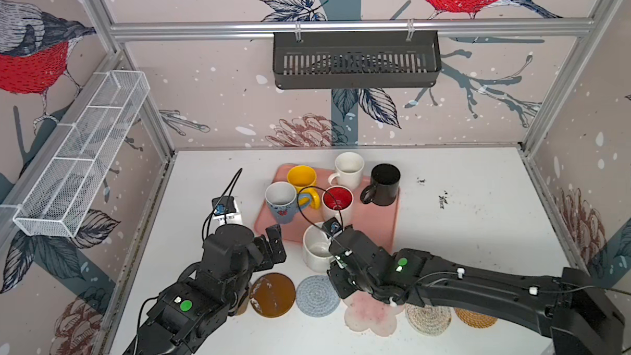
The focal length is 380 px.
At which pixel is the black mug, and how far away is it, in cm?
(383, 188), 104.3 cm
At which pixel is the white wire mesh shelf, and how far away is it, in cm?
(57, 203), 70.9 cm
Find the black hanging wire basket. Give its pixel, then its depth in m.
(302, 61), 0.963 m
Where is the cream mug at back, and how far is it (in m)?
(349, 166), 1.097 m
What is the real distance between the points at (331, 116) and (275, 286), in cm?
55.6
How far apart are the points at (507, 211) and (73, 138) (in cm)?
109.0
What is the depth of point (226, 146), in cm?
126.8
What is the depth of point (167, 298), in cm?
51.2
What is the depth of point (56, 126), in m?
0.776
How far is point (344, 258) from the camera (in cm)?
62.9
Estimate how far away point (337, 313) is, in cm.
89.0
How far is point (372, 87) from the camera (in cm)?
112.5
